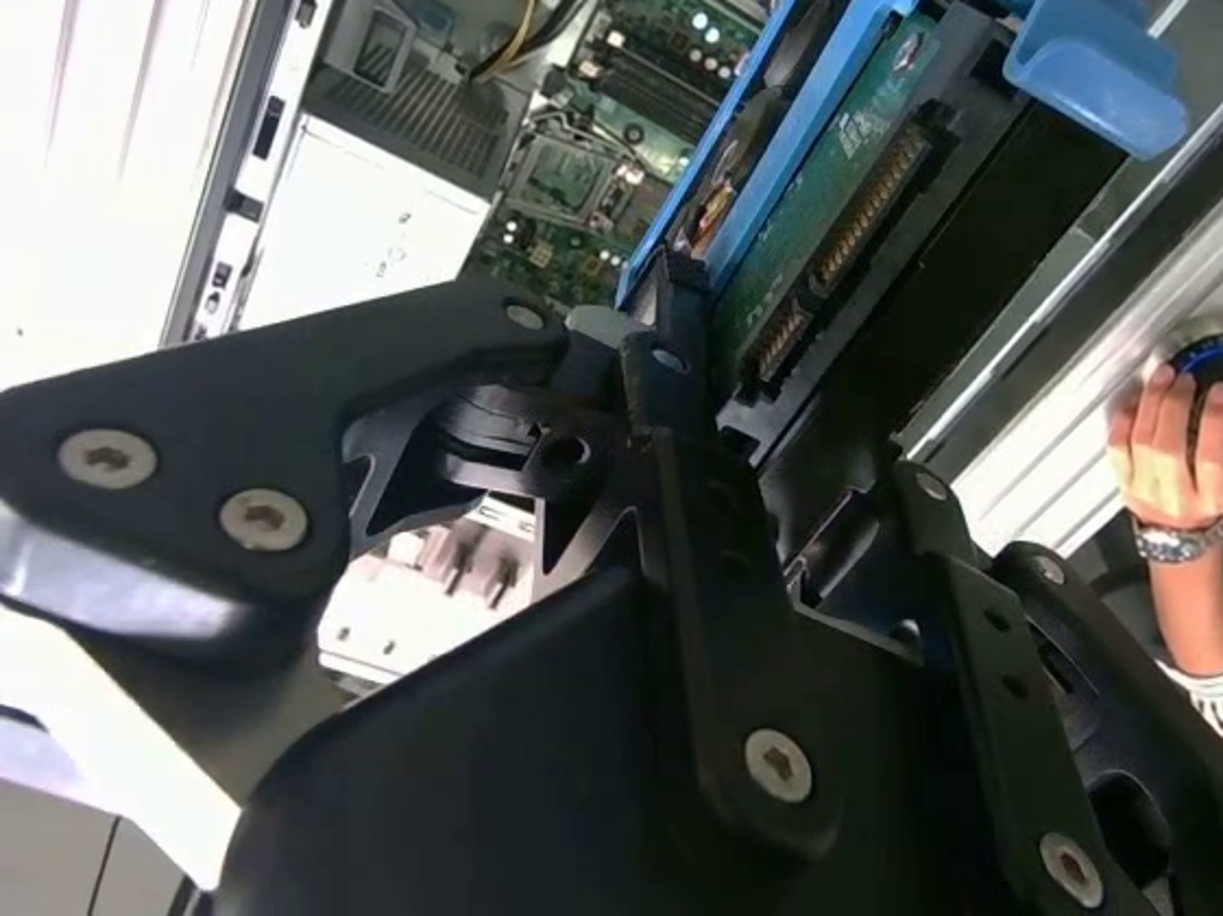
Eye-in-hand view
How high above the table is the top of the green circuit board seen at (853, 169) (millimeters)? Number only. 391
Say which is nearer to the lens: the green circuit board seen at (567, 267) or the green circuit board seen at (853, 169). green circuit board seen at (853, 169)
